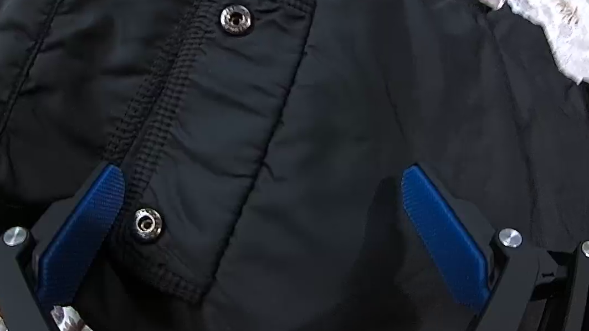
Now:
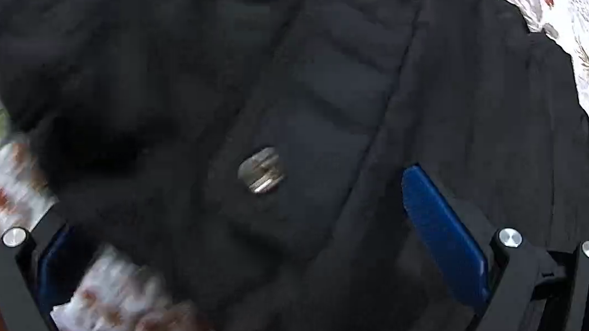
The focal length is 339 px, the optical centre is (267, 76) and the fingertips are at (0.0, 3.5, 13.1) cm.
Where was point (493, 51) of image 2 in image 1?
[428, 47]
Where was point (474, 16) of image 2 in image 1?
[397, 15]
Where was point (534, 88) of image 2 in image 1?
[488, 72]
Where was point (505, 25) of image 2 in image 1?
[441, 14]
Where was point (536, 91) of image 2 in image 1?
[492, 75]
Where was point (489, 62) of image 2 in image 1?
[423, 65]
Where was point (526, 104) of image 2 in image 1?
[479, 94]
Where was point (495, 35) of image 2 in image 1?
[427, 29]
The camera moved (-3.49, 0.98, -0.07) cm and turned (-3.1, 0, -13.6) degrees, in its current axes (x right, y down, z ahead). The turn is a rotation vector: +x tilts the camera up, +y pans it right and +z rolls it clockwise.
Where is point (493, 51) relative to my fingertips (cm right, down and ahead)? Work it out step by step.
Same point in image 1: (428, 47)
Lens distortion: too large to triangulate
Depth ≈ 14.3 cm
Right of the camera ≈ 11.4 cm
Down from the camera ≈ -1.2 cm
From the fingertips = (right, down, depth) − fingertips = (11.4, -1.2, 14.3) − (0.0, 3.5, 13.1) = (11.4, -4.7, 1.2) cm
Between the fingers? no
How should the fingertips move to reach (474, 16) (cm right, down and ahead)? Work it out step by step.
Same point in image 1: (397, 15)
Lens distortion: too large to triangulate
Depth ≈ 14.4 cm
Right of the camera ≈ 10.3 cm
Down from the camera ≈ -3.0 cm
From the fingertips = (right, down, depth) − fingertips = (10.3, -3.0, 14.4) − (0.0, 3.5, 13.1) = (10.3, -6.5, 1.3) cm
Between the fingers? no
